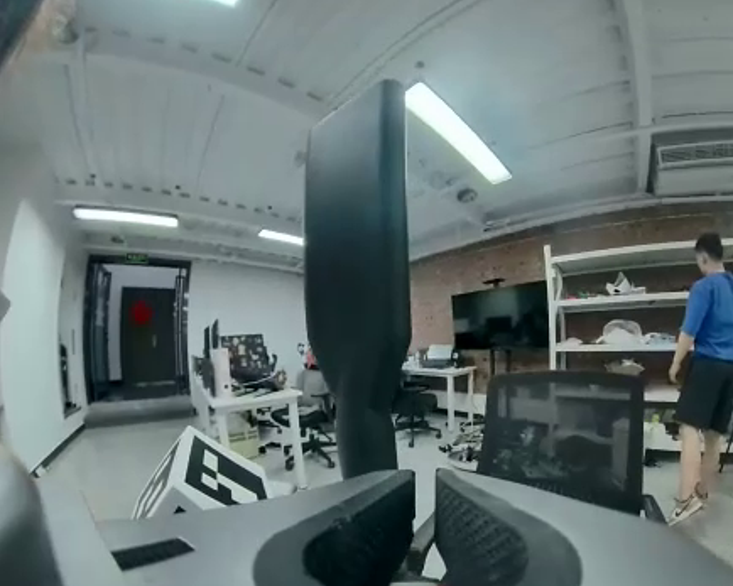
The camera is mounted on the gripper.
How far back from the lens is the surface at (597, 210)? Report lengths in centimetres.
229.2 cm
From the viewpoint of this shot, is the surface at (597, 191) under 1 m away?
no
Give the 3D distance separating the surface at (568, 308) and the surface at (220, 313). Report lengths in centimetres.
571.1 cm
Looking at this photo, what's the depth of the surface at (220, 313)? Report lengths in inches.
194.5 in
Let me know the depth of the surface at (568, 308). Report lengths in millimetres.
2197 mm
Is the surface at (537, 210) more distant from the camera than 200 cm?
yes
